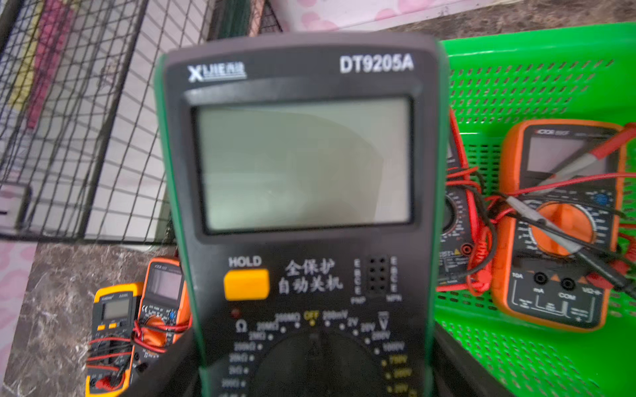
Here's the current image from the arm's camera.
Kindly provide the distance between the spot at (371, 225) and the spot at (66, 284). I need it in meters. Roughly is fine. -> ~0.64 m
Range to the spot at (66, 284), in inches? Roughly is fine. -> It's 17 in away.
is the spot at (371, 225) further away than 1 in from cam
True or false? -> true
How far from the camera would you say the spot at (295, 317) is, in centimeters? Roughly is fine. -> The depth is 7 cm.
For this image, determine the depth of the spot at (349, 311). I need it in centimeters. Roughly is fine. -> I'd say 7 cm.
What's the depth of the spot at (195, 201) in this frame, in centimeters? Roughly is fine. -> 7 cm or so.
